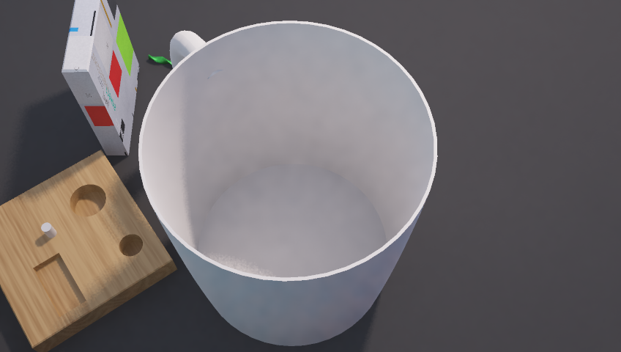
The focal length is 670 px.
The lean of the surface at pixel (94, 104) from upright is 0 deg.
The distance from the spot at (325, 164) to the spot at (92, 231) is 0.112 meters.
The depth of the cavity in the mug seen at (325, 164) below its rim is 0.100 meters.
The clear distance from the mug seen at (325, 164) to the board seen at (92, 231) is 0.009 meters.
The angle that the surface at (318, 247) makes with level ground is 0 deg.
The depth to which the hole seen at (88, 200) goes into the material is 0.008 meters.
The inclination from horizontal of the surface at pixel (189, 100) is 89 deg.
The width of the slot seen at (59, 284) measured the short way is 0.012 meters.
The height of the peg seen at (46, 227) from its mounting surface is 0.007 meters.
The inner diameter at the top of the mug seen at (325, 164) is 0.095 meters.
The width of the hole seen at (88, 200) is 0.017 meters.
